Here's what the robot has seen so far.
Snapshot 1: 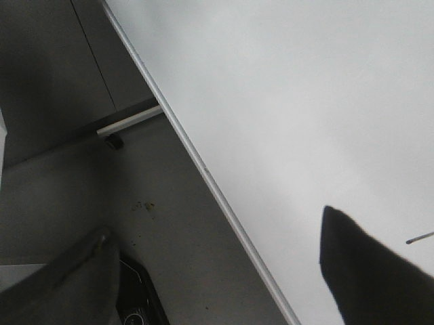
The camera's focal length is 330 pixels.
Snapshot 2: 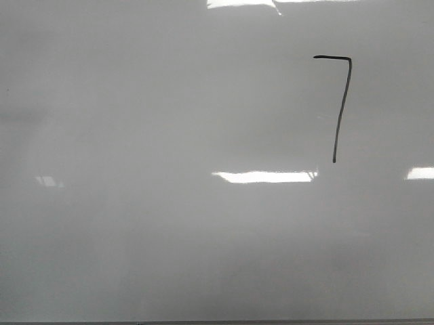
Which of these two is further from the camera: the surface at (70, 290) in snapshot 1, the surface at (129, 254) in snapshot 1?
The surface at (129, 254) in snapshot 1 sits farther back.
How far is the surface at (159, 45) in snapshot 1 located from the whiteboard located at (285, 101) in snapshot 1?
Estimated: 275 mm.
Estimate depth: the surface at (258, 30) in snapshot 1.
397 mm from the camera.
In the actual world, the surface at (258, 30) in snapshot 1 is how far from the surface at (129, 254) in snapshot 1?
Just about 897 mm.
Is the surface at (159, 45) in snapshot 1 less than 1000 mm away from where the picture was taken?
Yes
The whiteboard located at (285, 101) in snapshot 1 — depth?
The whiteboard located at (285, 101) in snapshot 1 sits about 382 mm away.
